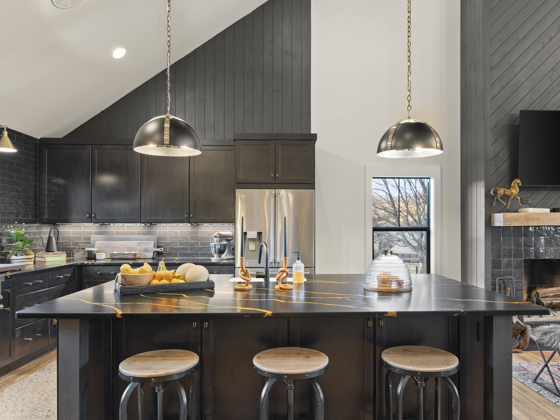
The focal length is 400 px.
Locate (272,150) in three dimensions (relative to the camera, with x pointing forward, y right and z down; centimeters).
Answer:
(479, -9, -69)

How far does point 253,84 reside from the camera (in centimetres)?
535

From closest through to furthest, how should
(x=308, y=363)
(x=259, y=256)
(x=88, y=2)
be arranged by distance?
(x=308, y=363) → (x=88, y=2) → (x=259, y=256)

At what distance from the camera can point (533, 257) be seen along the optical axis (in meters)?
4.52

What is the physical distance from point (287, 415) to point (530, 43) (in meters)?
4.92

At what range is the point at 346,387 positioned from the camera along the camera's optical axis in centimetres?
232

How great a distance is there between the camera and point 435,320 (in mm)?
2368

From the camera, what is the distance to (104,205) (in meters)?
5.12

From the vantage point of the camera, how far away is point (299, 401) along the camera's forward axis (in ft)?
7.61

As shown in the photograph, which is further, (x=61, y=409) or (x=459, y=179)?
(x=459, y=179)

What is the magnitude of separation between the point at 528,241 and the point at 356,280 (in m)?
2.76

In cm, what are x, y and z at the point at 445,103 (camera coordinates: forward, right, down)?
(520, 213, -136)

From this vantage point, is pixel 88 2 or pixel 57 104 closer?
pixel 88 2

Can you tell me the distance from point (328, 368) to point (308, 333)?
0.23 metres

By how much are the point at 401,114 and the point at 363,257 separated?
1888 mm

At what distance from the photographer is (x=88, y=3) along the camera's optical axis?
3.69 metres

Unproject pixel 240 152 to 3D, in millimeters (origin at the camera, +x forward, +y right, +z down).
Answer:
(4798, -462, -668)

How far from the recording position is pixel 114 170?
5.12 m

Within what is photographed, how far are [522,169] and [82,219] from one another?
17.3ft

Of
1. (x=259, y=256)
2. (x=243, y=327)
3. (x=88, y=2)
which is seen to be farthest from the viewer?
(x=259, y=256)

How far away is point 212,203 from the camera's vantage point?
5105 mm

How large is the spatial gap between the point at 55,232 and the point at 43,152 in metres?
1.02
